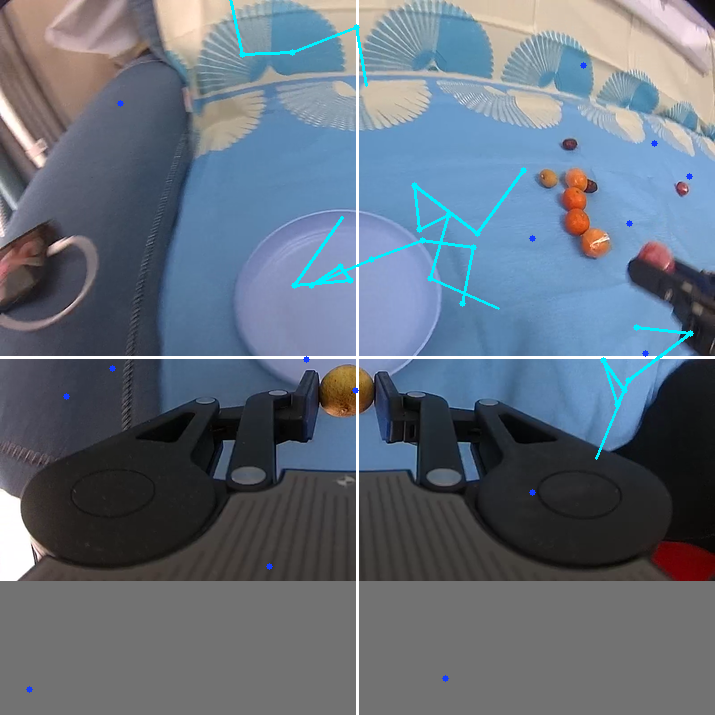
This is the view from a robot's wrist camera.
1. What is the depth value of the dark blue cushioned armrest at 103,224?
0.266 meters or so.
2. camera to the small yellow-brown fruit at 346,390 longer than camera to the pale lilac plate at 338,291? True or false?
false
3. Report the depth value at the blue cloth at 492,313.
0.328 meters.
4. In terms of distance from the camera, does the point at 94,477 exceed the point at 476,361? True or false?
false
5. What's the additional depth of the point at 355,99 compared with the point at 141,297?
by 0.202 meters
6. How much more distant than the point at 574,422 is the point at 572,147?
0.178 meters behind.
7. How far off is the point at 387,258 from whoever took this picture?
Somewhere near 0.356 meters.
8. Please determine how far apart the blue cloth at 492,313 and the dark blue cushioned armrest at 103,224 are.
I'd say 0.417 meters.
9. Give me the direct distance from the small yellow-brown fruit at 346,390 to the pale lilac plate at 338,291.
About 0.219 meters apart.
